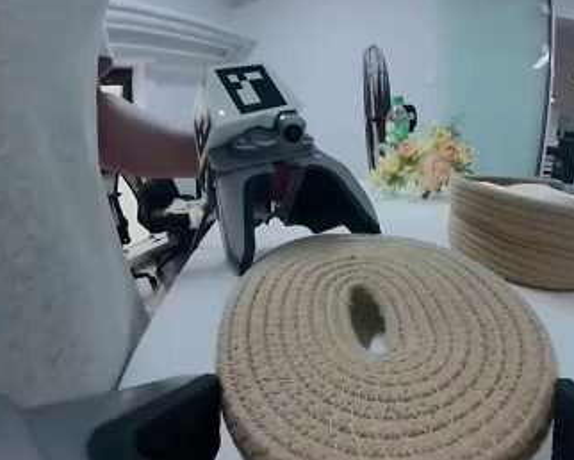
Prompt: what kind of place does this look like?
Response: an indoor office or lab

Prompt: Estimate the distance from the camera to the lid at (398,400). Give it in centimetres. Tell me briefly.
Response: 7.7 cm, roughly.

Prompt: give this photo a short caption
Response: gripper holding a woven rope lid

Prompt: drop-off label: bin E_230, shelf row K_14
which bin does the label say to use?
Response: E_230

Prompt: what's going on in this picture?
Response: a woven rope lid is held up close to the camera over a white table, with another gripper, a woven basket and some flowers behind it.

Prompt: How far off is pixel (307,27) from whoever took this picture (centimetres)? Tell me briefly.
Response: About 224.0 cm.

